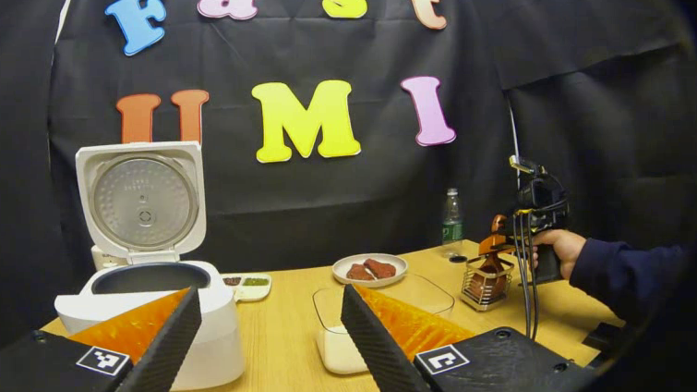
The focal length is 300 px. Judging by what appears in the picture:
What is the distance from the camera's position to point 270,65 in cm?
85.3

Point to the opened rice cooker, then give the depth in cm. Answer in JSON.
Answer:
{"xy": [148, 259], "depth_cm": 44.0}

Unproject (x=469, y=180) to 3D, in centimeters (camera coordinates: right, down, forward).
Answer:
(42.6, -4.7, 97.2)

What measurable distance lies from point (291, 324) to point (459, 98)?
950 millimetres

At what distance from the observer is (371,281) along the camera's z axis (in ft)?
2.153

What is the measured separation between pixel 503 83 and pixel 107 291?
4.388 feet

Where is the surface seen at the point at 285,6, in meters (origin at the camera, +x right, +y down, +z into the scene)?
(-0.187, -0.766, 0.835)

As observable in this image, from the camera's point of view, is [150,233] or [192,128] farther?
[192,128]

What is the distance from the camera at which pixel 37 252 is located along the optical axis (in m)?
0.481

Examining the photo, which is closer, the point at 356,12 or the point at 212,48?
the point at 212,48

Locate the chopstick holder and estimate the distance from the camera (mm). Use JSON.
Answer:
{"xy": [486, 282], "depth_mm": 489}

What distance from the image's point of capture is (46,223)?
535 millimetres

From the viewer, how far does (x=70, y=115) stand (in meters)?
0.596

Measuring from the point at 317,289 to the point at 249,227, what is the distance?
0.327 meters

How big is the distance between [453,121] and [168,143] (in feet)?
2.944

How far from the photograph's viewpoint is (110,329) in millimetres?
77

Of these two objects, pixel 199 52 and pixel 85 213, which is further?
pixel 199 52

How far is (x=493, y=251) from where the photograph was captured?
1.628ft

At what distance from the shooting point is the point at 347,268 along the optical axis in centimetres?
78.0
